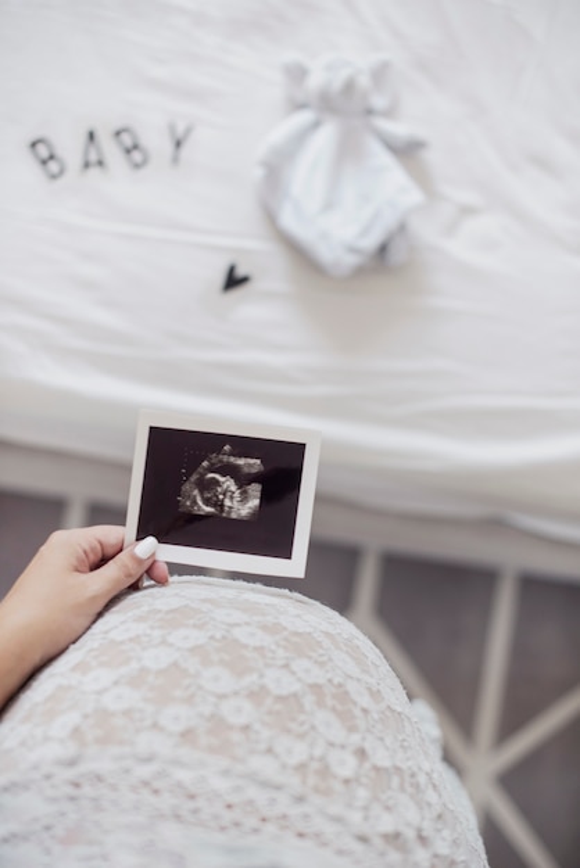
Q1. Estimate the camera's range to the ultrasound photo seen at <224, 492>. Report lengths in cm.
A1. 78.2 centimetres.

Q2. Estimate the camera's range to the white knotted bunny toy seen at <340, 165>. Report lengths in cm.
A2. 122.6 centimetres.

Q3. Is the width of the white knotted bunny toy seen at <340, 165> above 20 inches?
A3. No.

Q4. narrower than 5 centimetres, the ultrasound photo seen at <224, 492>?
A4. No.

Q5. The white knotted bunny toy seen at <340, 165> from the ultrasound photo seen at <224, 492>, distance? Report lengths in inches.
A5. 21.4 inches.

